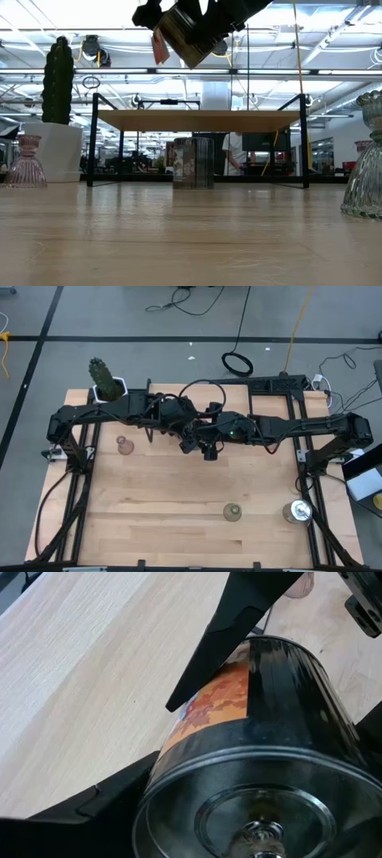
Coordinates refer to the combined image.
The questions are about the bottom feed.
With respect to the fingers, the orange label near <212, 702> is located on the left.
